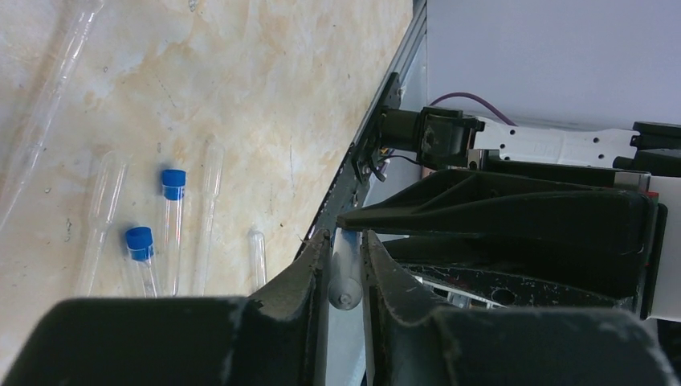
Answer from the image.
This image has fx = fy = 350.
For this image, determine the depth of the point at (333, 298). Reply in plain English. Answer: The point at (333, 298) appears at a camera distance of 11.5 cm.
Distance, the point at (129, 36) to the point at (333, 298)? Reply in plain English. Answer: The 3D distance between the point at (129, 36) and the point at (333, 298) comes to 16.5 cm.
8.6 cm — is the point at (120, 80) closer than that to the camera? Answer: No.
